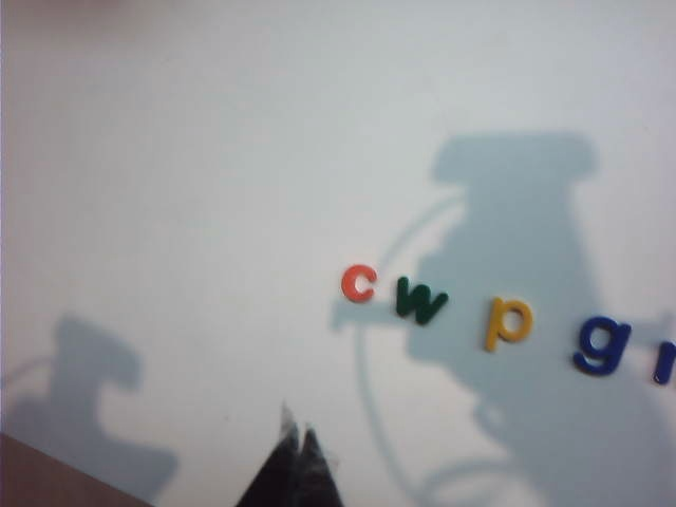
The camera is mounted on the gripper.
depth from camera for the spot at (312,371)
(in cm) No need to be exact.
Depth: 32 cm.

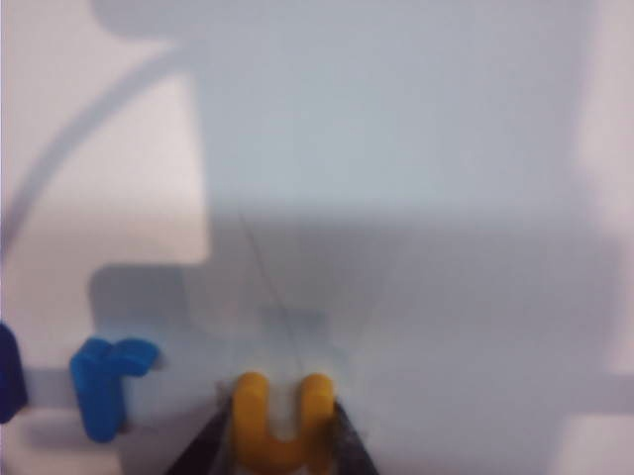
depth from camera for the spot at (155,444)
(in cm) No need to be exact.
Depth: 11 cm.

